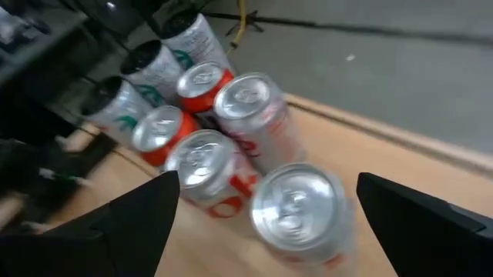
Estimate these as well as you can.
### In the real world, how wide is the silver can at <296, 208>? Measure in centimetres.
6.1 centimetres

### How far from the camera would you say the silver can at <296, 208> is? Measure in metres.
0.150 metres

